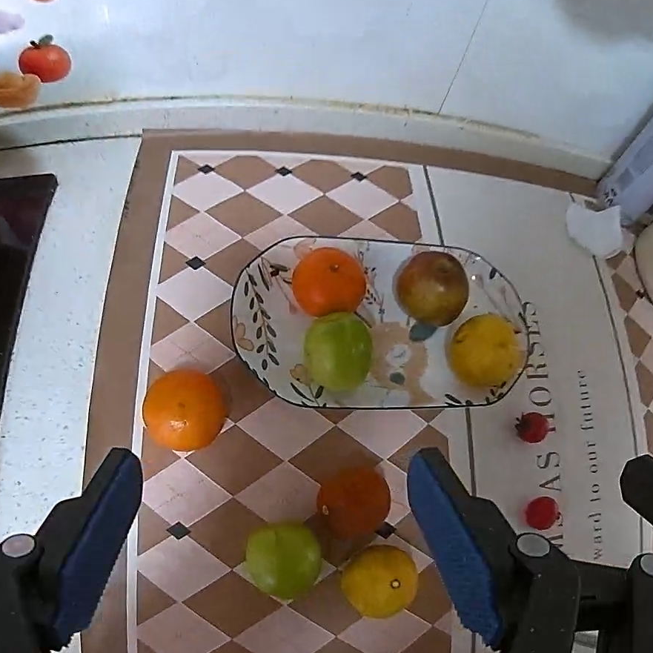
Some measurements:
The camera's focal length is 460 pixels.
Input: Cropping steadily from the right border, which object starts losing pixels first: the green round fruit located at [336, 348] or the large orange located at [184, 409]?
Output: The green round fruit
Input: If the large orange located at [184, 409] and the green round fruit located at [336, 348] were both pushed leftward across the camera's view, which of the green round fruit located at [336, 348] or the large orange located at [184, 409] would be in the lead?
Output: The large orange
